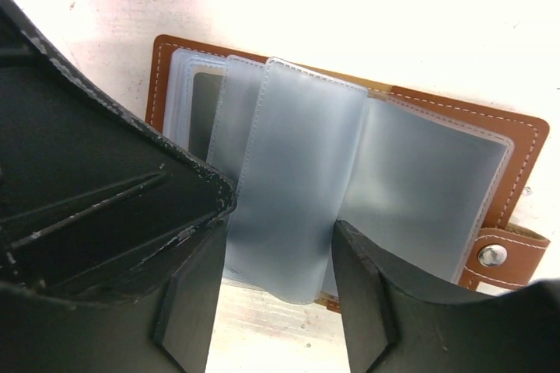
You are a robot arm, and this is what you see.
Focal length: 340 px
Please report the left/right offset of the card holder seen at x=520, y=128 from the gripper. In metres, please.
0.096 m to the right
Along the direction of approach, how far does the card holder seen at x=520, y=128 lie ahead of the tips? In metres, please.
about 0.020 m
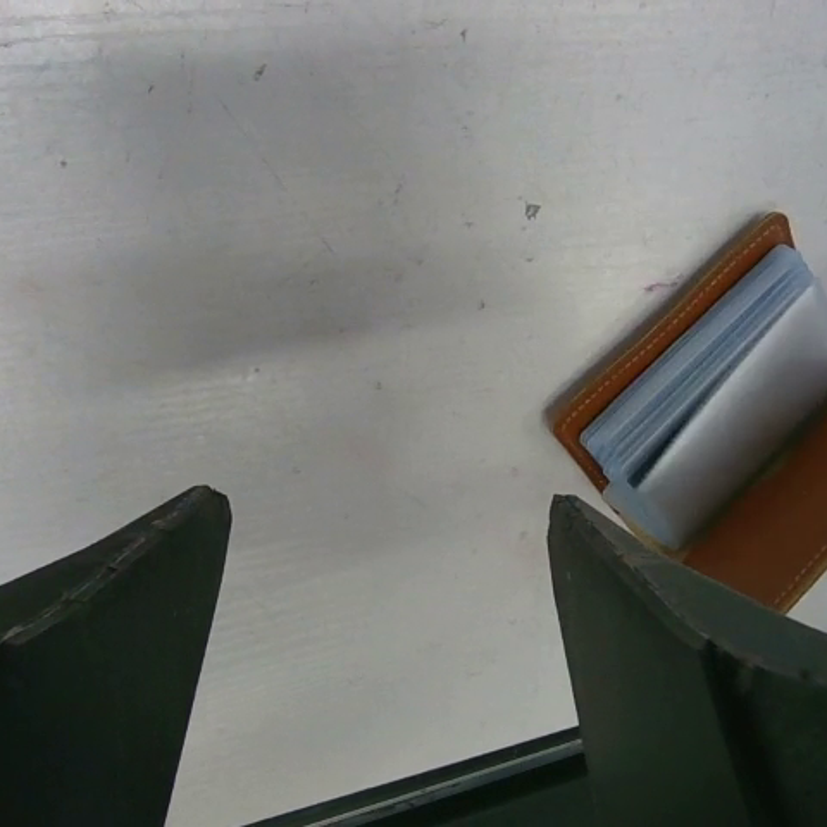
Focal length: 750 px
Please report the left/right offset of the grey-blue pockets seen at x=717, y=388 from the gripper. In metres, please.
0.103 m to the right
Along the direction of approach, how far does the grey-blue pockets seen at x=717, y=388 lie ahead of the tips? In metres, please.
about 0.079 m
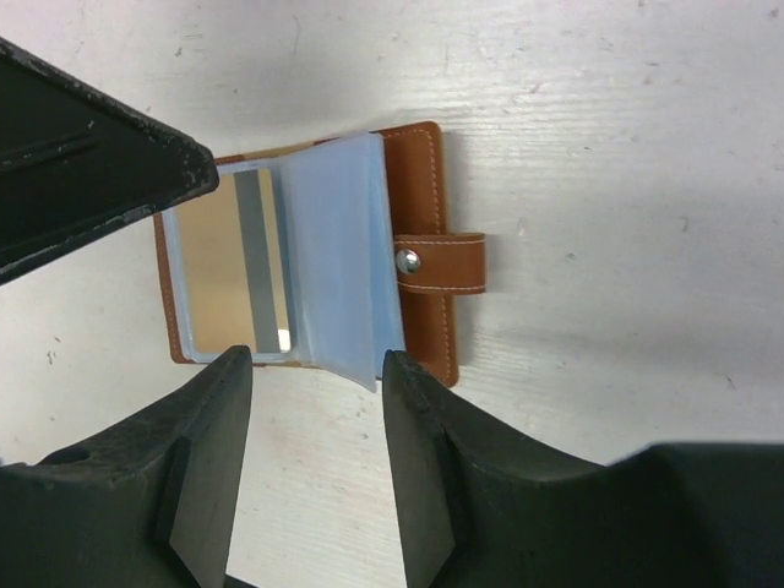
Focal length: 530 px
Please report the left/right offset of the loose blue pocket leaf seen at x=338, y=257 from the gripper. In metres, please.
0.009 m to the right
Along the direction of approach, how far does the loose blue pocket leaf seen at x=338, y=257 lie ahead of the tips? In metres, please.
about 0.070 m
